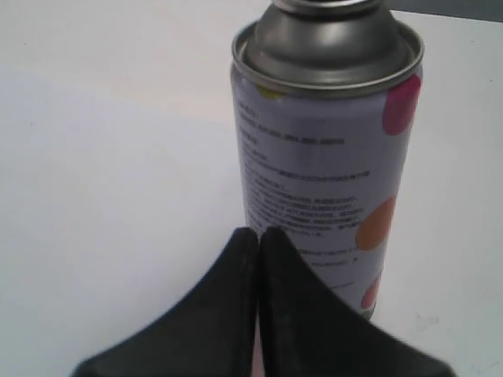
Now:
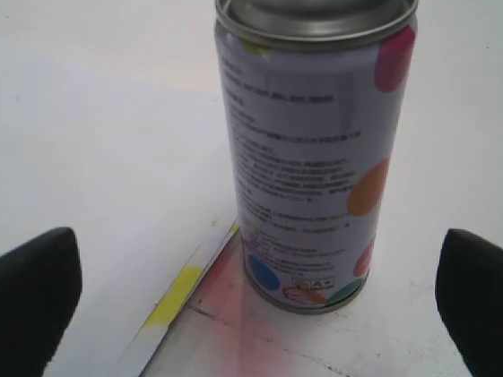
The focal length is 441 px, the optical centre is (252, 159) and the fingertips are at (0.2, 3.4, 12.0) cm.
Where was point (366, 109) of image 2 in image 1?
[374, 151]
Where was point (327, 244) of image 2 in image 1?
[336, 277]
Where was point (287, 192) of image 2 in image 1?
[297, 226]
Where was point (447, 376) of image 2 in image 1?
out of view
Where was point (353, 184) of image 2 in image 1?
[361, 220]
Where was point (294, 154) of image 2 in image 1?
[305, 192]
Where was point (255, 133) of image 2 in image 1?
[267, 171]
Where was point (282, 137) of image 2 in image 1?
[294, 175]
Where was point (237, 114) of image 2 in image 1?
[250, 152]
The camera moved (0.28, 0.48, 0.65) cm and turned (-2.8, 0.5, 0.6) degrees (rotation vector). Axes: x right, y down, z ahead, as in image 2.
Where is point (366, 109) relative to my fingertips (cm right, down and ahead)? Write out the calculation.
Match in image 1: (374, 151)
Lens distortion: small
With the camera's turn undone = (374, 151) rotated by (2.8, -0.5, -0.6) degrees = (370, 128)
Disparity in y = 128 − 109 = 19 px
Pixels from centre = 128 − 159 = -31 px
Depth = (focal length × move down − pixels from centre × move ahead) ÷ disparity = (441 × 0.48 − (-31) × 0.65) ÷ 19 = (211.68 − (-20.15)) ÷ 19 = 231.83 ÷ 19 = 12.2 cm
Right of the camera = (x − centre x) × depth ÷ focal length = (366 − 252) × 12.2 ÷ 441 = 3.2 cm
Down from the camera = (y − centre y) × depth ÷ focal length = (109 − 159) × 12.2 ÷ 441 = -1.4 cm
Offset = (right, down, depth) − fingertips = (3.2, -1.4, 12.2) − (0.2, 3.4, 12.0) = (3.0, -4.8, 0.2) cm
Between the fingers? no
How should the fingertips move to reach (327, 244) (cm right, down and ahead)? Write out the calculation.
Match in image 1: (336, 277)
Lens distortion: small
With the camera's turn undone = (336, 277) rotated by (2.8, -0.5, -0.6) degrees = (332, 253)
Disparity in y = 253 − 244 = 9 px, too small to triangulate
Estimated depth ≈ 16.1 cm
Right of the camera = (x − centre x) × depth ÷ focal length = (327 − 252) × 16.1 ÷ 441 = 2.7 cm
Down from the camera = (y − centre y) × depth ÷ focal length = (244 − 159) × 16.1 ÷ 441 = 3.1 cm
Offset = (right, down, depth) − fingertips = (2.7, 3.1, 16.1) − (0.2, 3.4, 12.0) = (2.5, -0.3, 4.1) cm
Between the fingers? no
